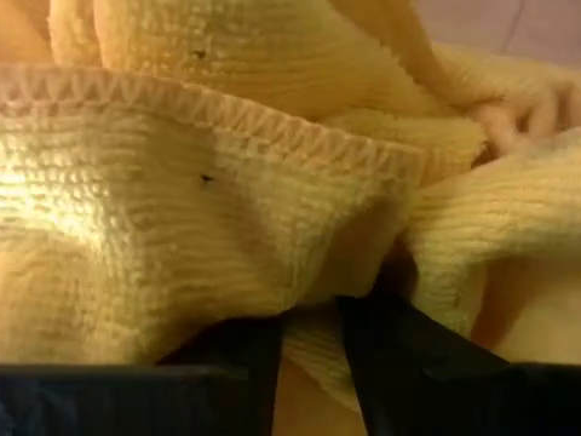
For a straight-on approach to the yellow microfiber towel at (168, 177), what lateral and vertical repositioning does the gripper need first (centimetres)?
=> 2.9 left, 3.9 up
